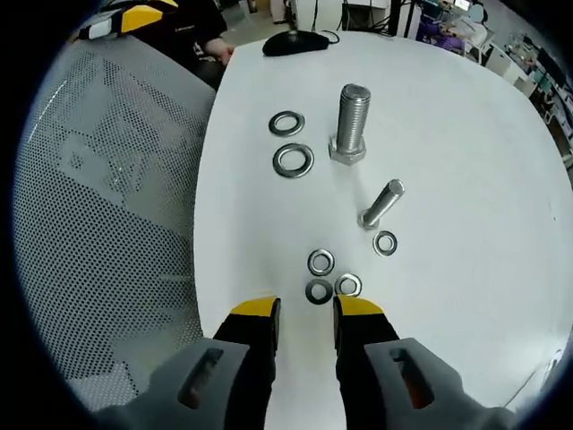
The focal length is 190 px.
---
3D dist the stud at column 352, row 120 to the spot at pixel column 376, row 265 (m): 0.10
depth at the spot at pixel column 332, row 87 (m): 0.19
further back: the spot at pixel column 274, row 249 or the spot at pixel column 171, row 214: spot at pixel column 171, row 214
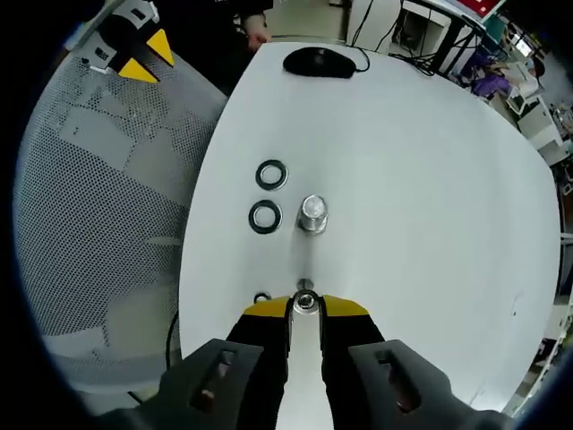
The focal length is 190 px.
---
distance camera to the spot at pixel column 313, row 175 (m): 0.20
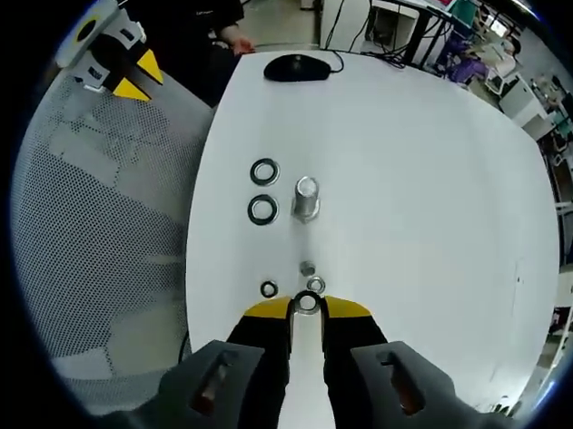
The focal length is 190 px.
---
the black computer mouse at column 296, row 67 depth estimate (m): 0.24
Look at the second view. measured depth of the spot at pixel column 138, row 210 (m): 0.16
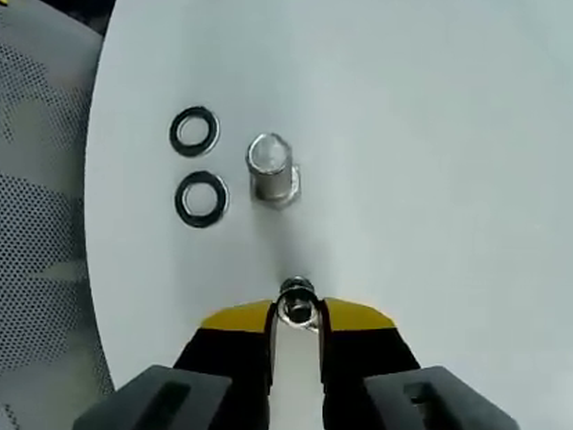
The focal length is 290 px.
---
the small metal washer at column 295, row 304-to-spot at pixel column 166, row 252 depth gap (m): 0.05
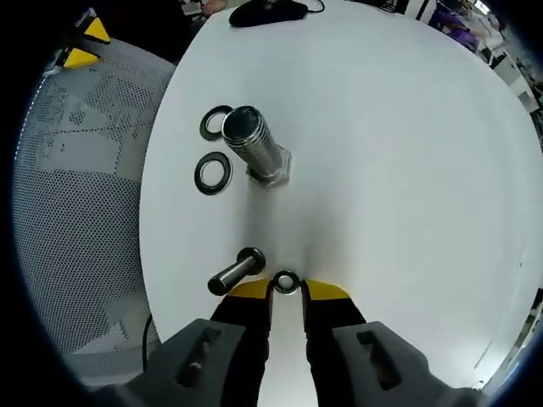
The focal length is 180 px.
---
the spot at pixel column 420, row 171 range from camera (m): 0.11
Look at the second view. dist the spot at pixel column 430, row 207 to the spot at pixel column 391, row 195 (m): 0.06
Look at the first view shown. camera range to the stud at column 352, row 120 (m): 0.11
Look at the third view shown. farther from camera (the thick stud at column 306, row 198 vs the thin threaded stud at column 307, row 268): thin threaded stud
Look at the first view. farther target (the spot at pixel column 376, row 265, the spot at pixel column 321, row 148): spot at pixel column 321, row 148
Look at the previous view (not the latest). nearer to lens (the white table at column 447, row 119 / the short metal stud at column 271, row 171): short metal stud
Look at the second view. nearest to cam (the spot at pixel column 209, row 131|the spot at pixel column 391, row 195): spot at pixel column 391, row 195
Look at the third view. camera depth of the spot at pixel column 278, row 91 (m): 0.26
